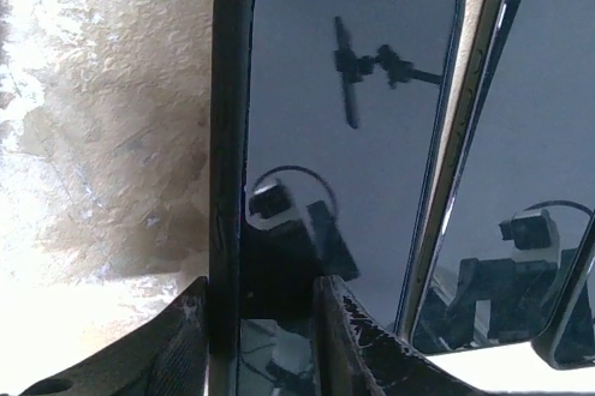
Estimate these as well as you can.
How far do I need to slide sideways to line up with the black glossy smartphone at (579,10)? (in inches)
right: 3.7
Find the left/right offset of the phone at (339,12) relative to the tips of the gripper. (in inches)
right: 0.7
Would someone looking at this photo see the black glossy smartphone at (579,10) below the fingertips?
no
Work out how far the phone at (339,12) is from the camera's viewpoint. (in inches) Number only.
5.0
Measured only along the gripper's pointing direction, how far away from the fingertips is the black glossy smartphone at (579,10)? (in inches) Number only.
2.6
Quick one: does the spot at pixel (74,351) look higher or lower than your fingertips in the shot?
lower
